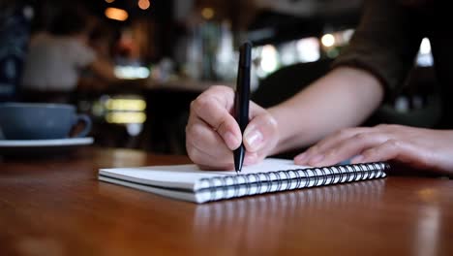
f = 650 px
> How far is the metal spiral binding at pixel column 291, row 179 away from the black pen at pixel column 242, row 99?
about 4.5 inches
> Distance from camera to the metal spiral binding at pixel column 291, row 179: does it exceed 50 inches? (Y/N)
N
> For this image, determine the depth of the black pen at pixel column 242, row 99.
about 28.0 inches
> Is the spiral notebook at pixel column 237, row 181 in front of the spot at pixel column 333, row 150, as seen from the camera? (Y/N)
Y
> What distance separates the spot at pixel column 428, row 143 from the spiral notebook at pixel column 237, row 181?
about 12.8 inches
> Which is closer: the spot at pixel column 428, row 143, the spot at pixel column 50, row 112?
the spot at pixel column 428, row 143
